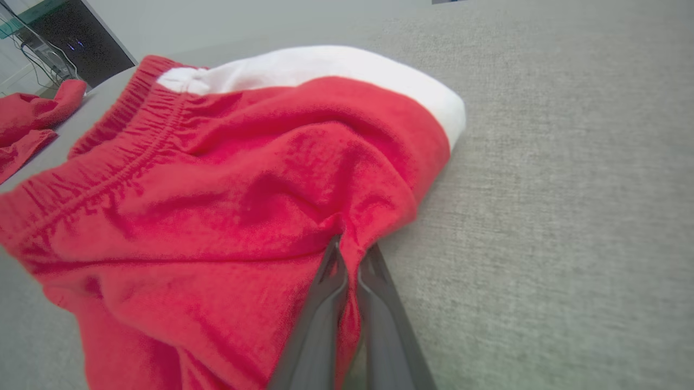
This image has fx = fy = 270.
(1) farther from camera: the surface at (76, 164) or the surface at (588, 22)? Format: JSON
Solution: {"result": "surface at (588, 22)"}
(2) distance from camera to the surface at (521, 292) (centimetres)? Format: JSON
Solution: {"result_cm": 8.3}
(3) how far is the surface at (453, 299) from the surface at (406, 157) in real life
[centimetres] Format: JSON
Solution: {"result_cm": 5.0}
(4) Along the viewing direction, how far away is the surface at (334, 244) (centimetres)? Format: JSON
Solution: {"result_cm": 9.3}
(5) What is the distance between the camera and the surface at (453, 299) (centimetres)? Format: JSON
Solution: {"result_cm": 8.7}
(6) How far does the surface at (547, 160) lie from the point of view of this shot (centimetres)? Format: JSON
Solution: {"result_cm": 10.5}
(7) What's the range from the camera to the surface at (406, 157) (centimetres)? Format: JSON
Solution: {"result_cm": 9.2}
